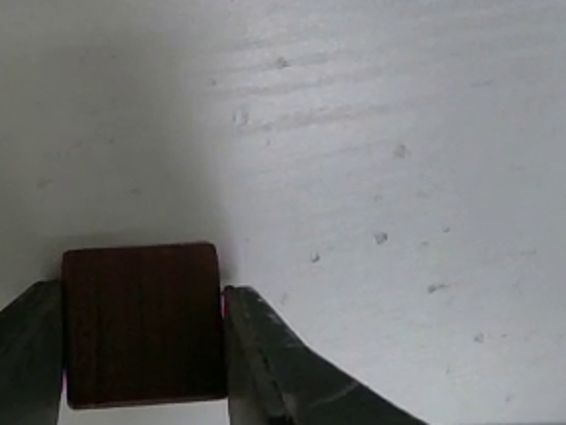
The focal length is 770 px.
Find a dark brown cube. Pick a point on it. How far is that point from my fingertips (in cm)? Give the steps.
Where the fingertips would meet: pixel (140, 299), depth: about 14.9 cm
Dark brown cube: pixel (140, 303), depth: about 14.6 cm
Forward = object depth - fingertip depth = 14.6 - 14.9 = -0.3 cm
Right of the fingertips: about 0.0 cm
Down from the fingertips: about 0.0 cm
Total distance = sqrt(forward^2 + right^2 + down^2) = sqrt((-0.3)^2 + 0.0^2 + 0.0^2) = 0.3 cm
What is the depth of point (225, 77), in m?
0.13
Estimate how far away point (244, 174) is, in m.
0.14
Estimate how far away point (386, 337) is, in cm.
16.8
